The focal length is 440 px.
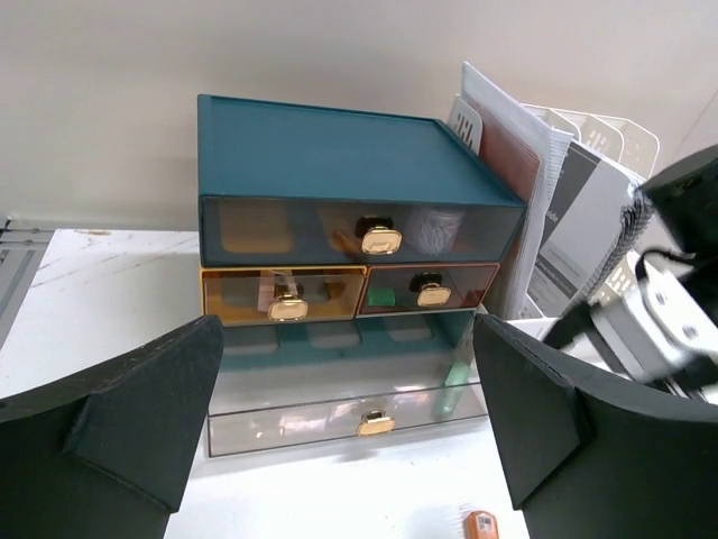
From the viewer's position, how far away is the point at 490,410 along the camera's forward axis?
129 millimetres

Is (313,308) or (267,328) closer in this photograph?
(313,308)

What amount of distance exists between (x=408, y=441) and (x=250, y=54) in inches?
20.50

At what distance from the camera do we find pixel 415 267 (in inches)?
18.48

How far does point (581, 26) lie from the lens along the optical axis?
65.1 cm

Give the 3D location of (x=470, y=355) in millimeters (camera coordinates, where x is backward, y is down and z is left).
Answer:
(-571, 103, -141)

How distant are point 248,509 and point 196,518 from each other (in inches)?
1.72

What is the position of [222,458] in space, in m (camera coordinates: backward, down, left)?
(-0.424, 0.177, 0.135)

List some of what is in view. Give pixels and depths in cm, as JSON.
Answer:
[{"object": "box", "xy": [338, 157], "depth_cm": 45.8}]

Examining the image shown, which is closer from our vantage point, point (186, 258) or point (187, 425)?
point (187, 425)

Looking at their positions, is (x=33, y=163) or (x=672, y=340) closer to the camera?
(x=672, y=340)

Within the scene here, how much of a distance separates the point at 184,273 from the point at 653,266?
550 millimetres

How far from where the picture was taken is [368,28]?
0.586 m

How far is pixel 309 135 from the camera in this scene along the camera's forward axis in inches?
19.13

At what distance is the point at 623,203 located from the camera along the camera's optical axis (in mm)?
513

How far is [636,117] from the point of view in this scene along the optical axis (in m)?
0.782

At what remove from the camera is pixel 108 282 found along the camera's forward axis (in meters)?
0.570

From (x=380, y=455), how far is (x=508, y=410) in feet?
1.250
